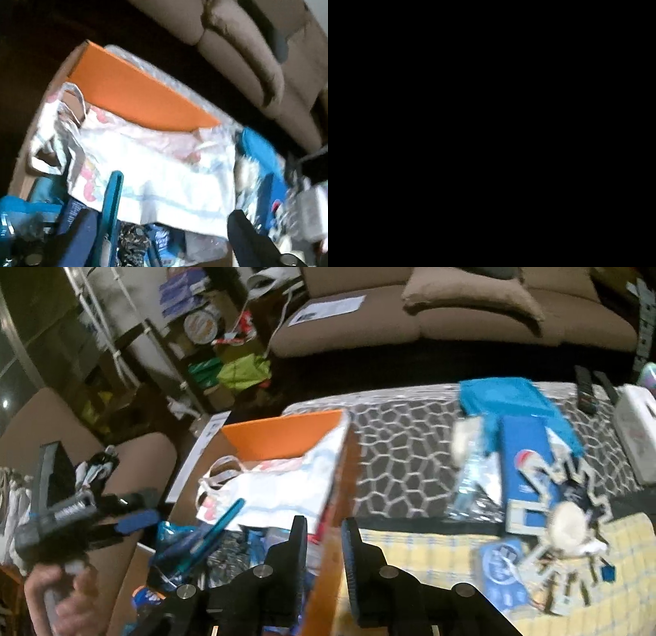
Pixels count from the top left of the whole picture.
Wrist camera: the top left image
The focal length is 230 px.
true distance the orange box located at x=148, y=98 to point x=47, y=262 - 0.265 metres
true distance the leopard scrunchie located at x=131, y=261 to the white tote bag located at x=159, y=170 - 0.101 metres
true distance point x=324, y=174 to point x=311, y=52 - 1.329 metres
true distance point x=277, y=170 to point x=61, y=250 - 0.632 metres
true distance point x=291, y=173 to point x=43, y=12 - 1.191 metres
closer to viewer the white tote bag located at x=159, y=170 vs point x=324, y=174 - the white tote bag located at x=159, y=170
